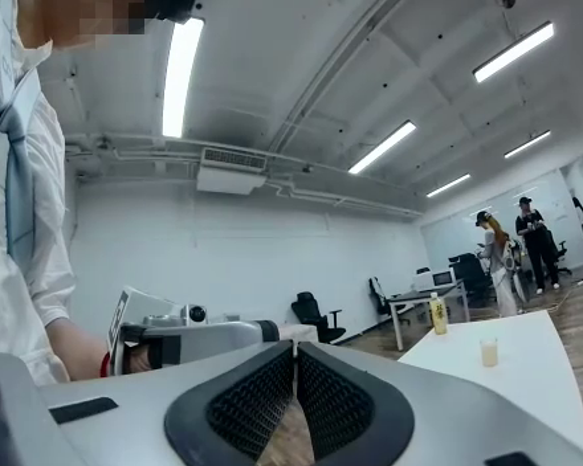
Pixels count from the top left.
Looking through the camera, pixel (142, 277) is about 7 feet away.
Between pixel (195, 212) and pixel (419, 270), the one more in the foreground is pixel (195, 212).
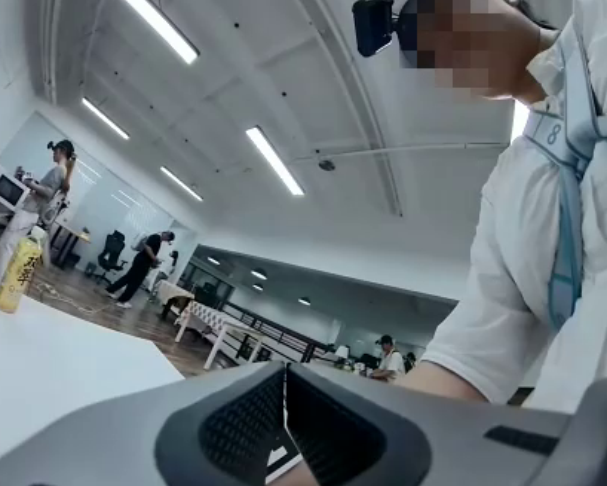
Looking through the camera, pixel (112, 213) is about 13 feet away.
Between pixel (266, 217) and pixel (456, 182), the one more in the foreground is pixel (456, 182).
